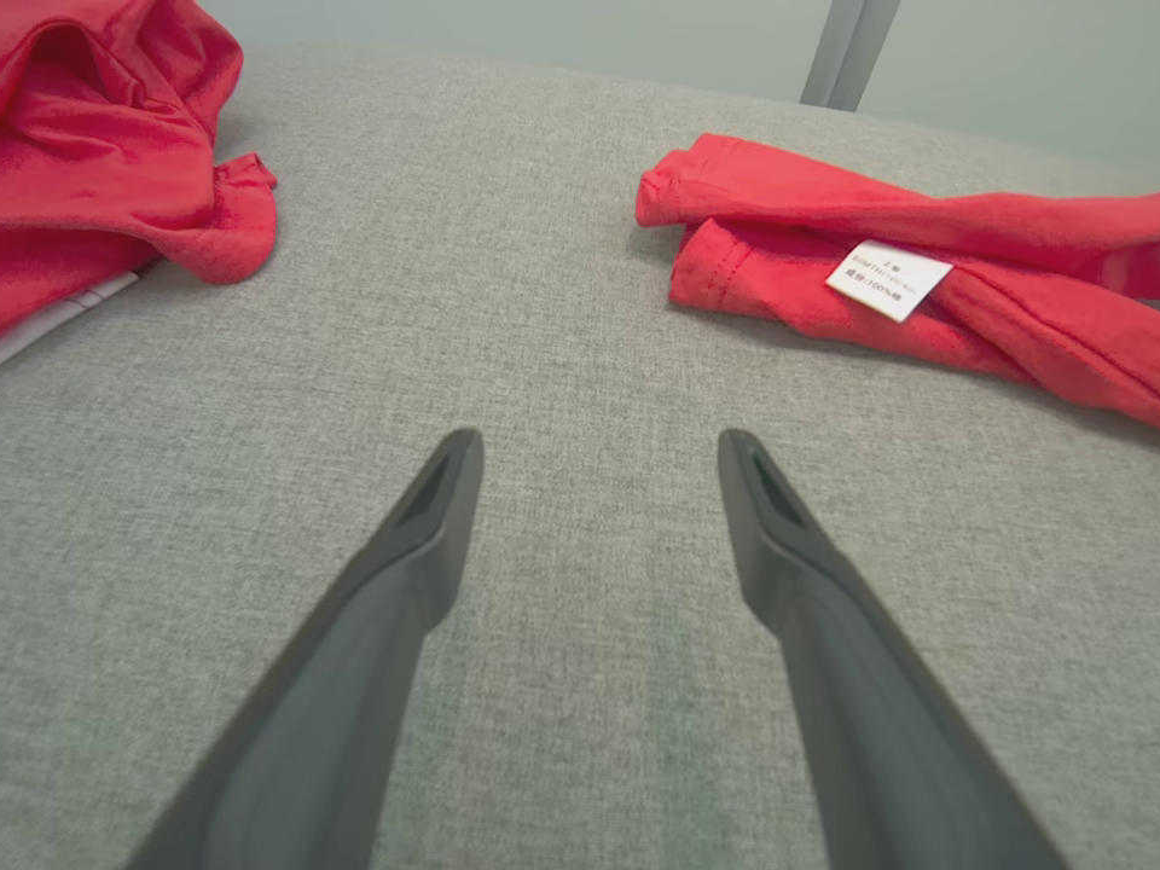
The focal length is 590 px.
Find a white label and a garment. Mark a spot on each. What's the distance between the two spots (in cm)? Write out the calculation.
White label: at (886, 276), depth ~ 17.7 cm
Garment: at (1159, 303), depth ~ 17.9 cm
Offset across the image ~ 9.1 cm
Depth offset = 17.9 - 17.7 = 0.2 cm
Straight-line distance = sqrt(offset across the image**2 + depth offset**2) = sqrt(9.1**2 + 0.2**2) = 9.1 cm
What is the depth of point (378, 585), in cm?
7.3
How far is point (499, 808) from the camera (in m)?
0.11
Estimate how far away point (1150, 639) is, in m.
0.14
